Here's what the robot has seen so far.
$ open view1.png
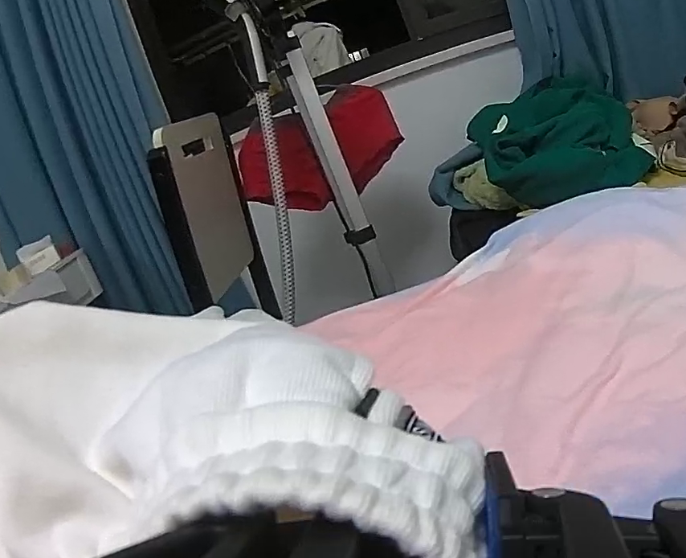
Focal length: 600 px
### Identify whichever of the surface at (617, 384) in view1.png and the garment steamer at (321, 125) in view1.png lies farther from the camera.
the garment steamer at (321, 125) in view1.png

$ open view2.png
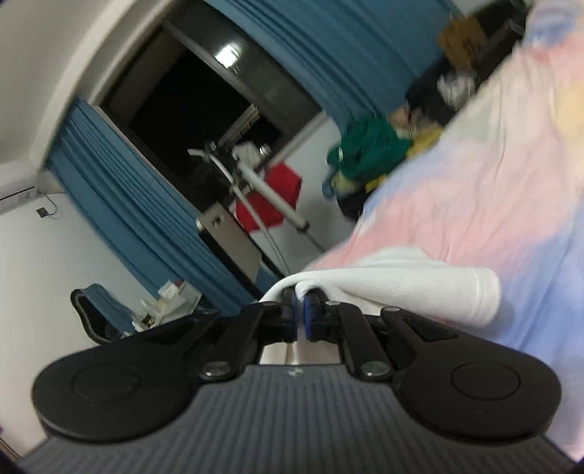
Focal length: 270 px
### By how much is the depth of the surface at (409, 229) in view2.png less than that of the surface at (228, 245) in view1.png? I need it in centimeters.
88 centimetres

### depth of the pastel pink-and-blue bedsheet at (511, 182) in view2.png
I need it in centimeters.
~32 centimetres

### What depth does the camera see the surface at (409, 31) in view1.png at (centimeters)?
~175 centimetres

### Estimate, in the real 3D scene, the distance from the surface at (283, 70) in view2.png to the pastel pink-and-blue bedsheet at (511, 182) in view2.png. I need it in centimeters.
~171 centimetres

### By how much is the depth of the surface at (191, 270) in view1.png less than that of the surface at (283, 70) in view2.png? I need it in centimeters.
49 centimetres

